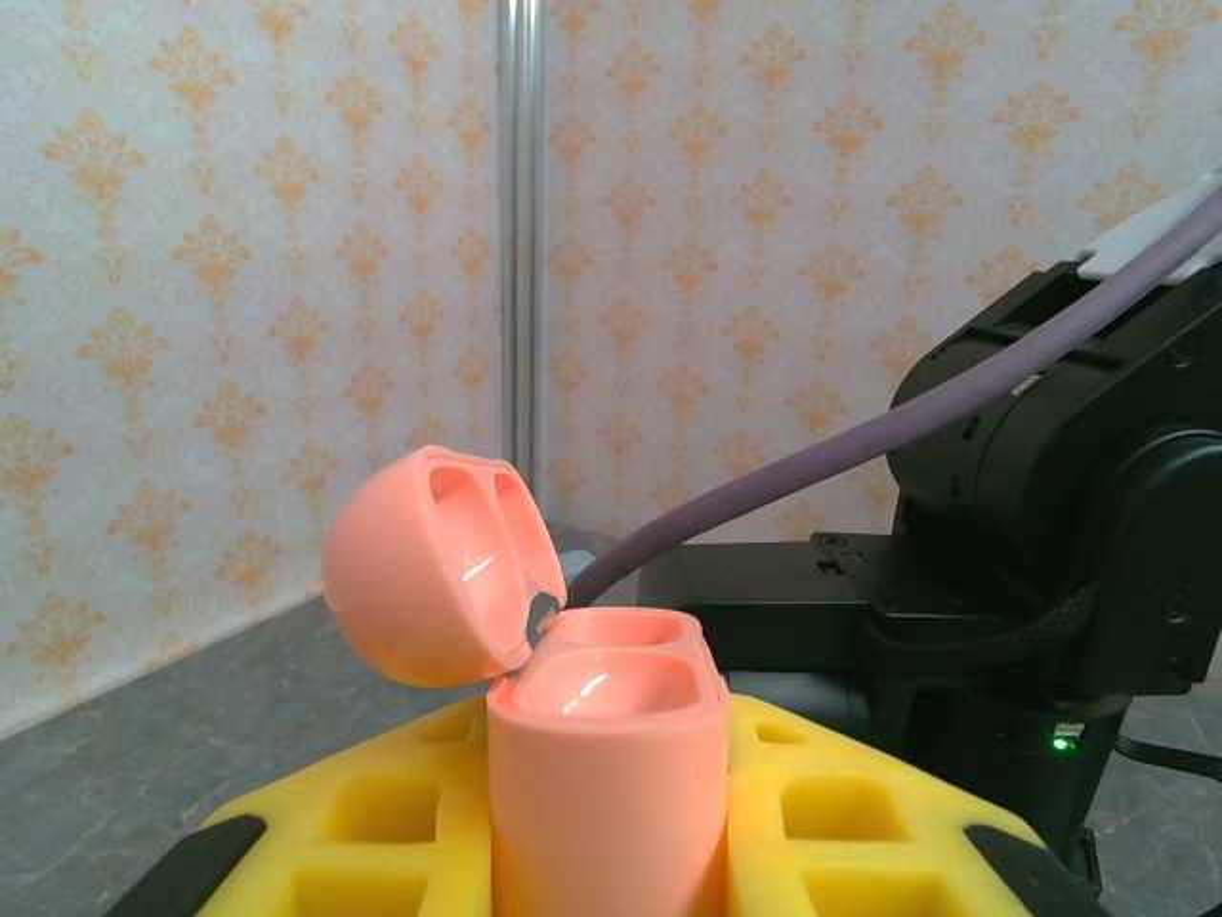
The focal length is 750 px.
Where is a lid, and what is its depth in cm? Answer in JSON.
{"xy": [440, 554], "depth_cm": 6.0}
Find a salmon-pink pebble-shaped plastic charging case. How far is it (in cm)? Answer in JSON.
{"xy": [608, 721], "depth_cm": 5.7}
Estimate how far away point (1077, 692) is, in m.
0.17
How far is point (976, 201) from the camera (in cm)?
60.6
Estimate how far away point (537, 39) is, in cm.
77.0
